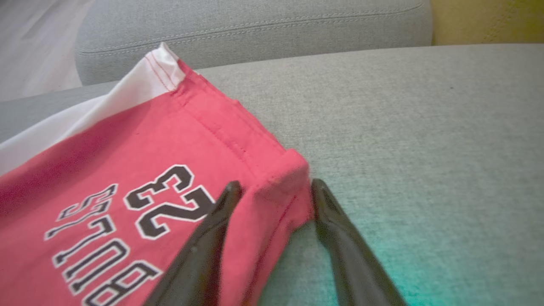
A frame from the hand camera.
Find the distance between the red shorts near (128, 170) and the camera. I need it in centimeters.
12.0 centimeters.
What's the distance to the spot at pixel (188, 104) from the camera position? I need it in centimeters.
14.3 centimeters.
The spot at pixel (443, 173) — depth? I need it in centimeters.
10.1 centimeters.
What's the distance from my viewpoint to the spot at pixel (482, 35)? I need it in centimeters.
26.9 centimeters.
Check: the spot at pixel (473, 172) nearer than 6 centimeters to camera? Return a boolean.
False
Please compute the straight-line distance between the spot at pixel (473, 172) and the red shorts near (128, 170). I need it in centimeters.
18.4 centimeters.
